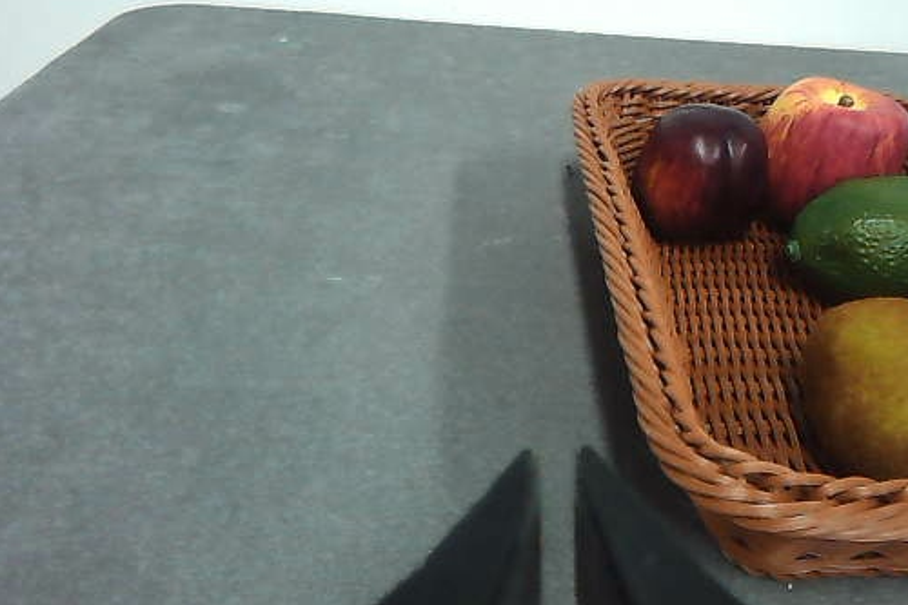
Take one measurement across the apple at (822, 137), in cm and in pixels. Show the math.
Actual span ≈ 6.7 cm
Opposite edges: (766, 161), (900, 104)
Span in pixels = sqrt((900 - 766)^2 + (161 - 104)^2) = 146 px
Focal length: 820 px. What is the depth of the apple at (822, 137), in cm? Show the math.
Depth = focal length * actual span / span in pixels = 820 * 6.7 / 146 = 37.6 cm
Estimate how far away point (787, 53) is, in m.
0.711
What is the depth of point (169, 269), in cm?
35.9
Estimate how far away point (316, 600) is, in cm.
23.1
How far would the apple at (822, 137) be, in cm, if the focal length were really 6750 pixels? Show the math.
Depth = focal length * actual span / span in pixels = 6750 * 6.7 / 146 = 309.8 cm
